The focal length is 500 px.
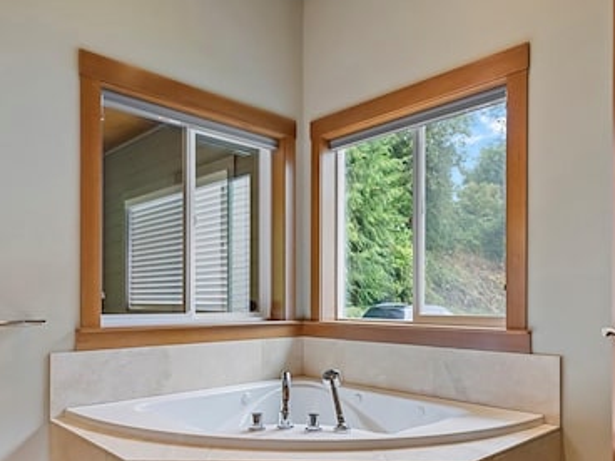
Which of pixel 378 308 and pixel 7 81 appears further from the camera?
pixel 378 308

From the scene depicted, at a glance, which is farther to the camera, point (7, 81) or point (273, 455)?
point (7, 81)

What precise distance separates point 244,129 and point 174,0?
75cm

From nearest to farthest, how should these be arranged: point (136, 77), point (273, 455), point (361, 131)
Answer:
point (273, 455) → point (136, 77) → point (361, 131)

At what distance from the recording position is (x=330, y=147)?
10.5 feet

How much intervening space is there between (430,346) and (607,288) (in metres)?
0.84

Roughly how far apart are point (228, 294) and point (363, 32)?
1.74m

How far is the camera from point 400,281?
283 centimetres

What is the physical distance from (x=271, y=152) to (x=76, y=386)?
1.81 m

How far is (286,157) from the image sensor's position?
3250 mm

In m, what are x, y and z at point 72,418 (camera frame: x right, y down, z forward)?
(-0.99, 0.80, 2.04)

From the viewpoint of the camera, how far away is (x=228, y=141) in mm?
3075

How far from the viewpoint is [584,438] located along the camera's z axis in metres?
1.98

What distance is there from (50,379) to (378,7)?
2.56 metres

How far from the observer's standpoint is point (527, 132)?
90.2 inches

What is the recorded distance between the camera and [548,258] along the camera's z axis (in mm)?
2173

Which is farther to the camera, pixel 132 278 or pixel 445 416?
pixel 132 278

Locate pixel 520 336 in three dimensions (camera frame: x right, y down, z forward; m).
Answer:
(0.93, 0.47, 2.20)

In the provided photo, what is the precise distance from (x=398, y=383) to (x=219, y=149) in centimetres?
173

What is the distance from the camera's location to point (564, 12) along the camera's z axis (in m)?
2.23

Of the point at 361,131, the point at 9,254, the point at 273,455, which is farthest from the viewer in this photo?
the point at 361,131

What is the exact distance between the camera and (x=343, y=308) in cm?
313

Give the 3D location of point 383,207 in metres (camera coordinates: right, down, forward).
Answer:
(0.44, -0.12, 2.99)
